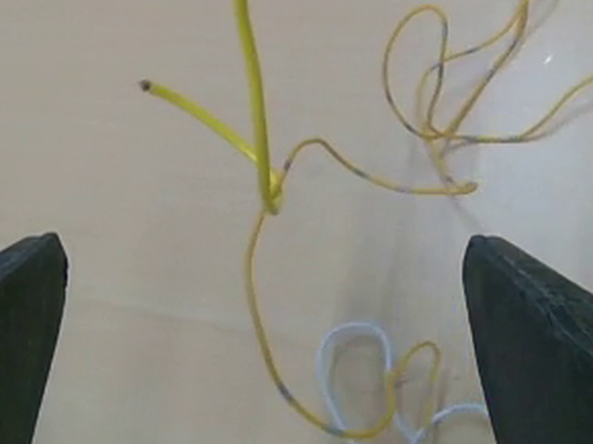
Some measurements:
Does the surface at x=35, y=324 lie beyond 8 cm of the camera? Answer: Yes
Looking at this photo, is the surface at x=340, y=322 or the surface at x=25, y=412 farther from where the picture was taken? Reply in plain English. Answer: The surface at x=340, y=322 is more distant.
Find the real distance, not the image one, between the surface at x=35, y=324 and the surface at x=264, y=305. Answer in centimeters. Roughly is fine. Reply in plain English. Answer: The distance is about 16 cm.
